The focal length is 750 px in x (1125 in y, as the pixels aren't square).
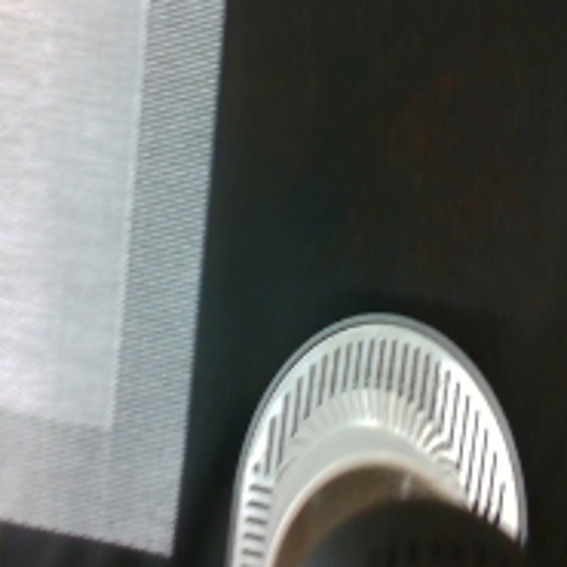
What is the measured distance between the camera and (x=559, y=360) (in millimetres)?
400

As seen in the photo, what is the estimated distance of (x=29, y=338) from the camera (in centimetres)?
42.4

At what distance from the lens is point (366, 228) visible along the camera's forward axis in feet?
1.329

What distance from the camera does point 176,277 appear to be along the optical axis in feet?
1.362

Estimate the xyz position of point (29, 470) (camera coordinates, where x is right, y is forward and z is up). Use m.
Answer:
(-0.141, 0.426, -0.069)

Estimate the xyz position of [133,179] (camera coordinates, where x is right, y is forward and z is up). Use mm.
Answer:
(-83, 415, 38)

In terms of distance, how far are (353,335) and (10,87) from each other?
20.9 centimetres

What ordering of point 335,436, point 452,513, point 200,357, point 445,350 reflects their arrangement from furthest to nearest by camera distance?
1. point 200,357
2. point 445,350
3. point 335,436
4. point 452,513

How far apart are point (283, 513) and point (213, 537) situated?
11.7cm

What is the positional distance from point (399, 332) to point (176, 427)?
0.129 metres

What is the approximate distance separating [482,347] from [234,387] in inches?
5.30

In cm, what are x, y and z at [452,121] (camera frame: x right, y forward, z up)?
(9.0, 40.0, 5.8)

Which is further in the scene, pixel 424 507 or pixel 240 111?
pixel 240 111

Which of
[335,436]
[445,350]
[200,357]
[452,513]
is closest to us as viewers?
[452,513]

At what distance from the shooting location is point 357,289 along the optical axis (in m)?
0.406

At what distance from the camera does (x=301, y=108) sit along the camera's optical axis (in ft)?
1.331

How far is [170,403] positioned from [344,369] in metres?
0.100

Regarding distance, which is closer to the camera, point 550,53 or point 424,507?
point 424,507

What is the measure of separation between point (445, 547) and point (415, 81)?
0.251 metres

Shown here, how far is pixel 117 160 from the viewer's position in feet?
1.364

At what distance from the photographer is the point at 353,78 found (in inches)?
15.87

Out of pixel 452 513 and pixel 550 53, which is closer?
pixel 452 513

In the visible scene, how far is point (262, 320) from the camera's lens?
0.411 m
